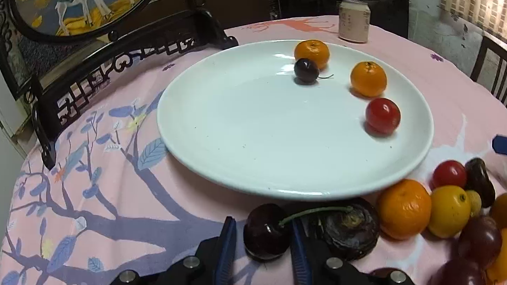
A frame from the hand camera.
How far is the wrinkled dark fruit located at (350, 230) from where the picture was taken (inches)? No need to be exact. Approx. 4 in
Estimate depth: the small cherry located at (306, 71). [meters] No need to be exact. Approx. 0.22 m
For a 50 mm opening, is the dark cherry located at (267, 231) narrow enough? Yes
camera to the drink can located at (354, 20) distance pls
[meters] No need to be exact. Approx. 0.32 m
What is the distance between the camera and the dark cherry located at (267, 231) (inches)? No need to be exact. Approx. 4 in
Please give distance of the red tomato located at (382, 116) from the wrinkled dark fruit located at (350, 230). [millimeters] Approx. 100 mm
